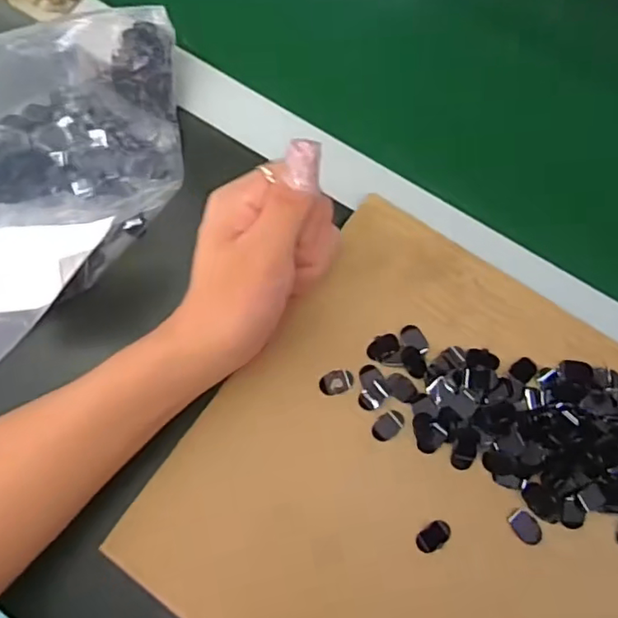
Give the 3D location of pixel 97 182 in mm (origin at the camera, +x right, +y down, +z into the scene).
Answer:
(-136, -82, 407)

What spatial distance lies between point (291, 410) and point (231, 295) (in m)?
0.083

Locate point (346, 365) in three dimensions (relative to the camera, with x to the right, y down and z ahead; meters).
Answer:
(0.023, 0.034, 0.350)

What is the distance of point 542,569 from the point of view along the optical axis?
0.305 metres

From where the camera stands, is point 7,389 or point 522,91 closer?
point 7,389

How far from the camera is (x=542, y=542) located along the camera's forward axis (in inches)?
12.16

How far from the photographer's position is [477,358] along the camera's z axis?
1.110ft

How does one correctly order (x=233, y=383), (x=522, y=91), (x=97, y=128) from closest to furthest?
(x=233, y=383) → (x=97, y=128) → (x=522, y=91)

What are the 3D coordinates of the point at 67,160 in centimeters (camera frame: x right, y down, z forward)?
(-15.8, -9.8, 41.9)

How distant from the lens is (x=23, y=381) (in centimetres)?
38.8

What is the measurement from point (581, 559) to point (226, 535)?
195 millimetres

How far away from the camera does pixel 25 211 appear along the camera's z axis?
14.91 inches

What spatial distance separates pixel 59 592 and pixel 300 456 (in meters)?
0.149

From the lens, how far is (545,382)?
0.330 meters

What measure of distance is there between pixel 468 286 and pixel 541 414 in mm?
89

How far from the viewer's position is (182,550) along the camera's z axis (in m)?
0.334

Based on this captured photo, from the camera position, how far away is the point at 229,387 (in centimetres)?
34.8

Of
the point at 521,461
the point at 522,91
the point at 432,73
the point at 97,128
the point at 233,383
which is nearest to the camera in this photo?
the point at 521,461

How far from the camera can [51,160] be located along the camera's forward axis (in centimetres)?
42.1

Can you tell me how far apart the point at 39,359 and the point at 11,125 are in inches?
6.48

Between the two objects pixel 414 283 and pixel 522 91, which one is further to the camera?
pixel 522 91

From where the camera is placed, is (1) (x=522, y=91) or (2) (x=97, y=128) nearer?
(2) (x=97, y=128)

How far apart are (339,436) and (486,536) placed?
99 mm
